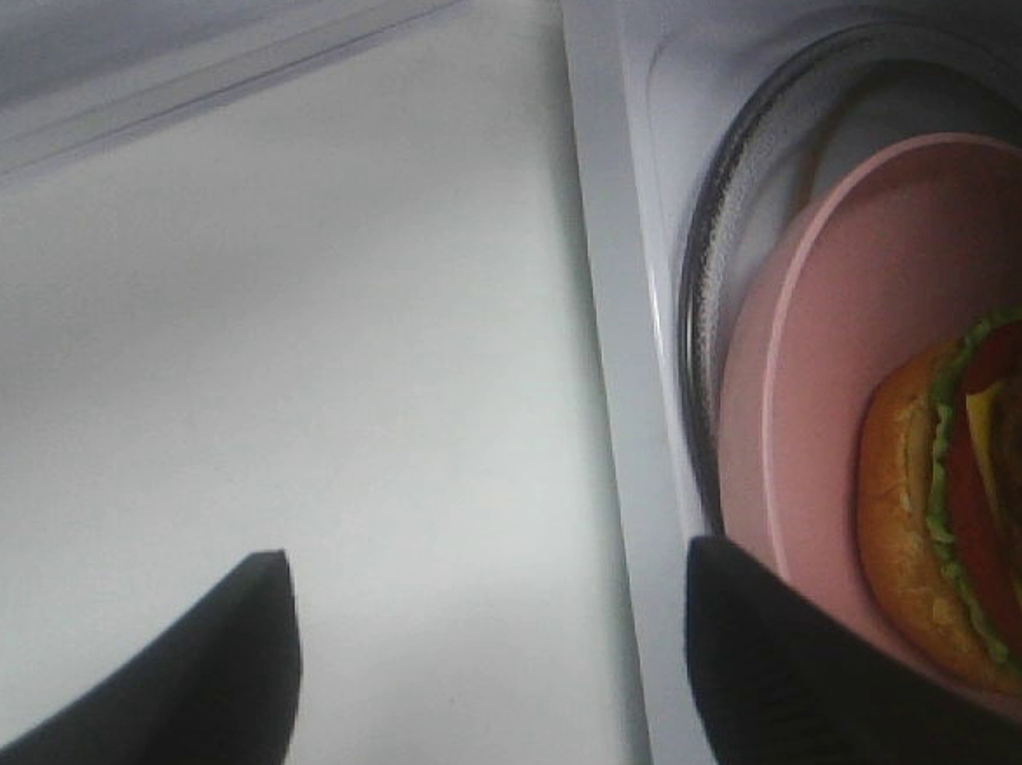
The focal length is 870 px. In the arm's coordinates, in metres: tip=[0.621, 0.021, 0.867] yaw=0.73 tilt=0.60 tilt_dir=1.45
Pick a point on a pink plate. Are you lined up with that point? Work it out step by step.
Pink plate: at (919, 244)
Spot straight below the gripper: (245, 497)
Gap right in the image ≈ 0.219 m
Gap up in the image ≈ 0.082 m
Image right, in the arm's axes = (cos(yaw), sin(yaw)) = (cos(0.73), sin(0.73)) = (0.745, 0.667)
Image up, in the arm's axes = (-sin(yaw), cos(yaw)) = (-0.667, 0.745)
Move = gap right × image right + gap up × image up = 0.219 × (0.745, 0.667) + 0.082 × (-0.667, 0.745) = (0.108, 0.207) m
Target = tip + move = (0.621, 0.021) + (0.108, 0.207) = (0.729, 0.228) m
Length of the move = √(0.108² + 0.207²) = 0.233 m
Lined up (within 0.02 m)? 0.233 ≥ 0.02, so no
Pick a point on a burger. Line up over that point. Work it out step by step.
Burger: at (946, 483)
Spot straight below the gripper: (245, 497)
Gap right in the image ≈ 0.178 m
Gap up in the image ≈ 0.004 m
Image right, in the arm's axes = (cos(yaw), sin(yaw)) = (cos(0.73), sin(0.73)) = (0.745, 0.667)
Image up, in the arm's axes = (-sin(yaw), cos(yaw)) = (-0.667, 0.745)
Move = gap right × image right + gap up × image up = 0.178 × (0.745, 0.667) + 0.004 × (-0.667, 0.745) = (0.130, 0.122) m
Target = tip + move = (0.621, 0.021) + (0.130, 0.122) = (0.751, 0.143) m
Length of the move = √(0.130² + 0.122²) = 0.178 m
Lined up before the move (within 0.02 m)? 0.178 ≥ 0.02, so no
